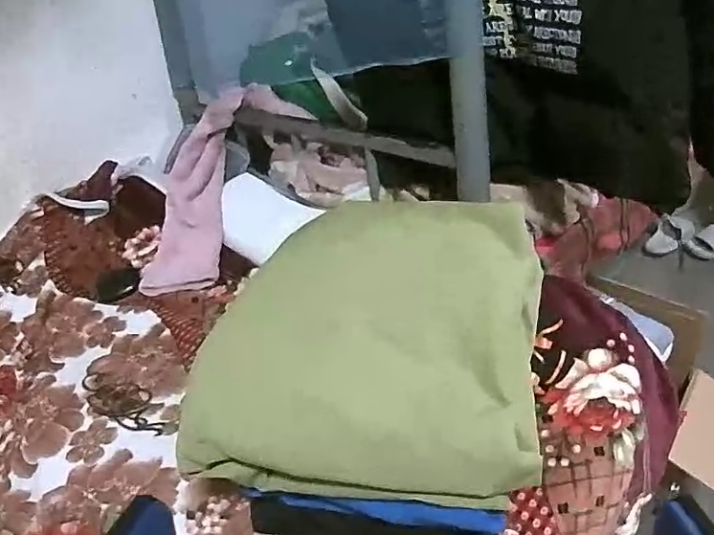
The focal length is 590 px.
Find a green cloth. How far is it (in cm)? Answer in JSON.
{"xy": [368, 363], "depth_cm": 50.0}
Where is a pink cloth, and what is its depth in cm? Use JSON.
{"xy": [182, 263], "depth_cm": 102.3}
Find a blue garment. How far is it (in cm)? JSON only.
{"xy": [411, 514], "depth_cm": 48.0}
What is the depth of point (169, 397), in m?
0.812
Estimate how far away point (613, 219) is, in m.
1.175
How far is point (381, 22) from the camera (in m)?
0.753
